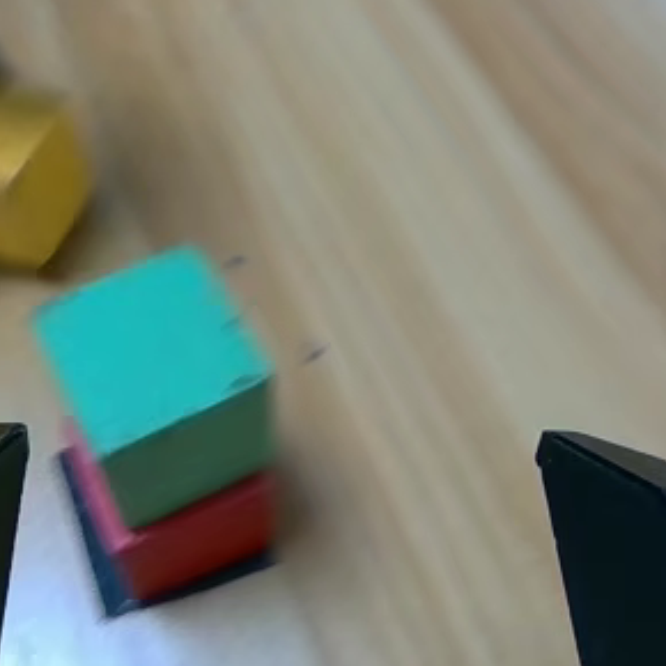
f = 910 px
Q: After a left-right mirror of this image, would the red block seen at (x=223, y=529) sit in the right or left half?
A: Right
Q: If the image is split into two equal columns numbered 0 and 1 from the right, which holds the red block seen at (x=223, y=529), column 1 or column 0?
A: Column 1
